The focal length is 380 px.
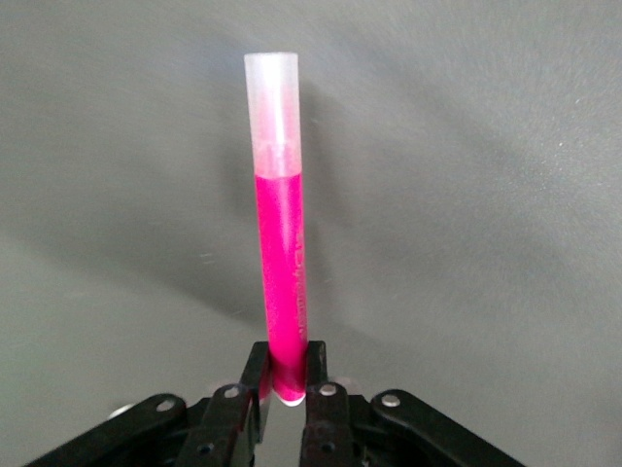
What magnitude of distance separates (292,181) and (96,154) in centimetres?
10.5

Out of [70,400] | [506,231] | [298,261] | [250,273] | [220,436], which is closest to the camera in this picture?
[220,436]

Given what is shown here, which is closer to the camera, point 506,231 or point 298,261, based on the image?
point 298,261

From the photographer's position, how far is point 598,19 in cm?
12.5

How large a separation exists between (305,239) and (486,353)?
0.107 metres

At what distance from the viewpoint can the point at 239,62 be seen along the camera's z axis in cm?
14.4

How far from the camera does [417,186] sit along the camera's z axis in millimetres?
156

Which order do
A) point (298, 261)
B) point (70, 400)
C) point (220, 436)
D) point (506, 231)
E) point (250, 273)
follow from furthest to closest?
point (70, 400)
point (250, 273)
point (506, 231)
point (298, 261)
point (220, 436)

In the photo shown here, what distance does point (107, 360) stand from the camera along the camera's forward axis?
22.4 cm

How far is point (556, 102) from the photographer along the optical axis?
136 millimetres

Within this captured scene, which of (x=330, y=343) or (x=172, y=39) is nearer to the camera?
(x=172, y=39)

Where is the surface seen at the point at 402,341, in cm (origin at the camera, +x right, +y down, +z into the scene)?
(4.5, 5.2, 19.0)

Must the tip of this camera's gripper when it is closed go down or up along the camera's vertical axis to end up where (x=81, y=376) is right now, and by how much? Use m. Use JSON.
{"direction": "down", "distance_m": 0.024}

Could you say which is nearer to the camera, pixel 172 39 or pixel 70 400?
pixel 172 39

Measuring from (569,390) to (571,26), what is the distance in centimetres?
16.8

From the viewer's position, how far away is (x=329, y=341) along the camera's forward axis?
0.195 metres

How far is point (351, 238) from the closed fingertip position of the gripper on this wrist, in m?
0.068

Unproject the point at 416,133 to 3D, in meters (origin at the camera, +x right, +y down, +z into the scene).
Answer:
(0.040, -0.041, 0.147)

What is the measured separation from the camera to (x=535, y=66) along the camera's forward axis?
0.132 meters

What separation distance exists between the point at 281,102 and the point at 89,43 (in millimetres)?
96

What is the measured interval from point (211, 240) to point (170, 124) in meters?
0.055

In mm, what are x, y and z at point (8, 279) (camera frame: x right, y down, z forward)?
(-169, 23, 207)

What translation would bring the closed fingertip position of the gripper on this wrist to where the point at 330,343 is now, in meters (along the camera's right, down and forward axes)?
(0.019, -0.007, 0.032)

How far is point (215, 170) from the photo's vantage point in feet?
0.539

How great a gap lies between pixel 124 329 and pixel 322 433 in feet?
0.530

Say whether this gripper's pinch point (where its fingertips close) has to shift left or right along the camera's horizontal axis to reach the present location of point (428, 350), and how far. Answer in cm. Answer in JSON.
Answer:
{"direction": "right", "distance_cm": 6.8}

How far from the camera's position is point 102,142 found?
6.52 inches
